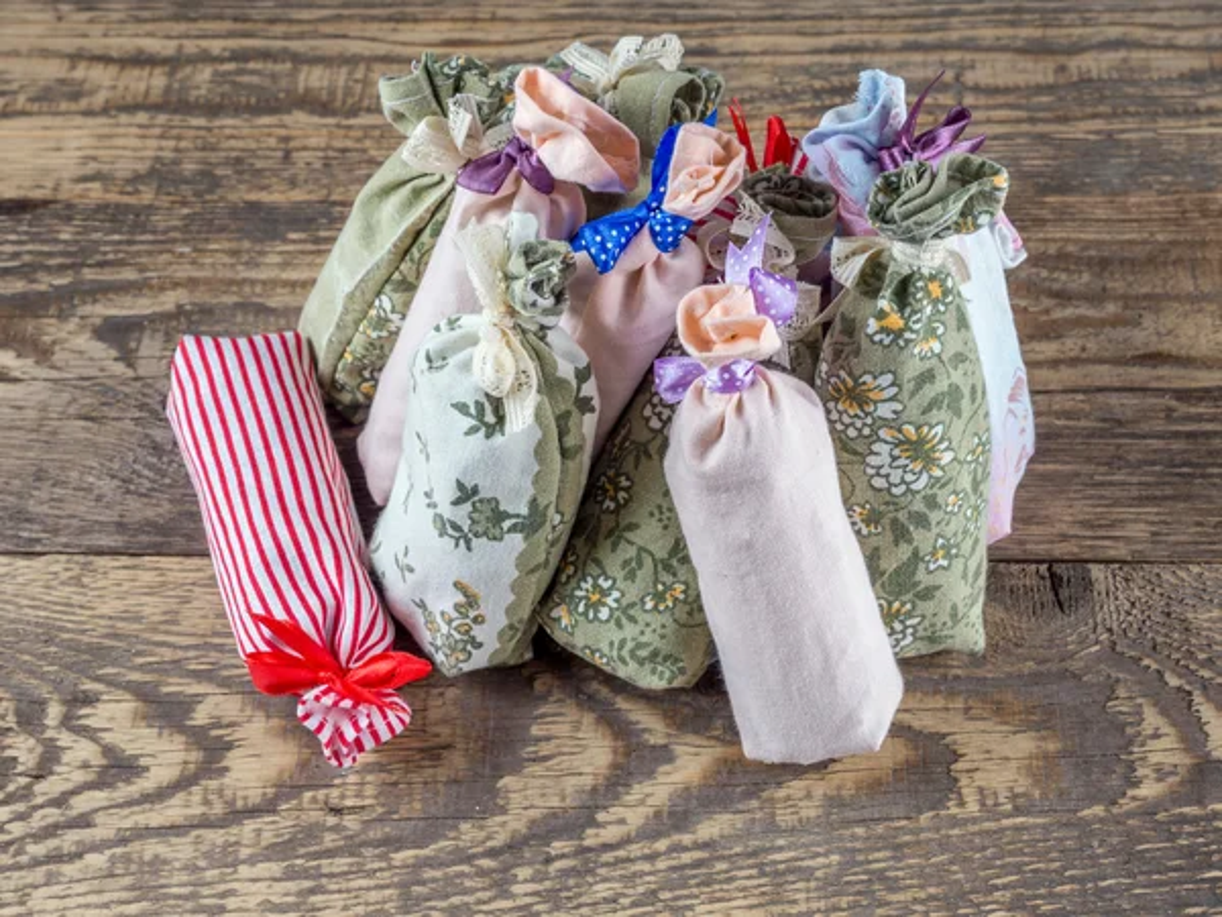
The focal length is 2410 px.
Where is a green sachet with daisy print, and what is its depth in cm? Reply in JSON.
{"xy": [913, 400], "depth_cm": 68.2}
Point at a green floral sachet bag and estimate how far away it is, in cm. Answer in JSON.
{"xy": [632, 492], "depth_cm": 71.8}
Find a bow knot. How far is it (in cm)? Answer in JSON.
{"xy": [512, 306], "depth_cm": 66.5}
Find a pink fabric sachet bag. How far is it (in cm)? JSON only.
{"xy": [772, 534], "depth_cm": 67.1}
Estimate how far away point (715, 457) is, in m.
0.66
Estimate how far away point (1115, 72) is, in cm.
94.1
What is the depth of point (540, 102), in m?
0.69
